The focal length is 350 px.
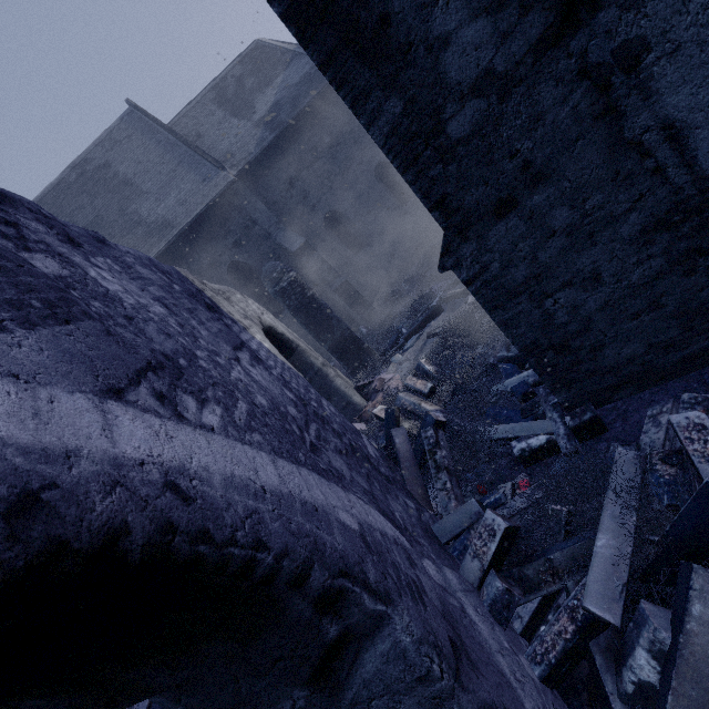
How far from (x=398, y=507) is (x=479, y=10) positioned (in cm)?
384

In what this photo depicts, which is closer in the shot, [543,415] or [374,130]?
[374,130]

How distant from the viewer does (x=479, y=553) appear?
2.83m

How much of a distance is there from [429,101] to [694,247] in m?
2.27

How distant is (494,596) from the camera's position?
246cm

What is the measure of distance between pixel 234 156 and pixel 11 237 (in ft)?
45.2

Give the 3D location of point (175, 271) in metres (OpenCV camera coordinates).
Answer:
(-2.01, -0.93, 3.97)

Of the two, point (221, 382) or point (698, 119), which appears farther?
point (698, 119)

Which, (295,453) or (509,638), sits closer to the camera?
(295,453)

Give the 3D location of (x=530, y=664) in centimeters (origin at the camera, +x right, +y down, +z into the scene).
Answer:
(108, 191, 219)

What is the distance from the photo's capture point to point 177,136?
13.7 m

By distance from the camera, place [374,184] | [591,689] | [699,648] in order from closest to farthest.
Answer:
[699,648] < [591,689] < [374,184]

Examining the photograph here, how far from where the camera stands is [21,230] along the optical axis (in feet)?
5.66

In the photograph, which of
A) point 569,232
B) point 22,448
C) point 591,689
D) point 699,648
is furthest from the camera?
point 569,232

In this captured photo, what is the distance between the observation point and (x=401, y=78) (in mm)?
2570

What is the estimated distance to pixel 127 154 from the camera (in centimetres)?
1433

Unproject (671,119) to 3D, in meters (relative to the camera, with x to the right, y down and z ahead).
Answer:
(2.04, -1.51, 2.27)

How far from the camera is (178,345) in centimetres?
201

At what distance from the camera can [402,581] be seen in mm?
1746

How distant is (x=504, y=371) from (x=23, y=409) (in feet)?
16.4

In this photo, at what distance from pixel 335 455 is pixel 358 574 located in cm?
158

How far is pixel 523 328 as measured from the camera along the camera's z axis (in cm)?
335

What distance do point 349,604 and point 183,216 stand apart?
45.1 ft
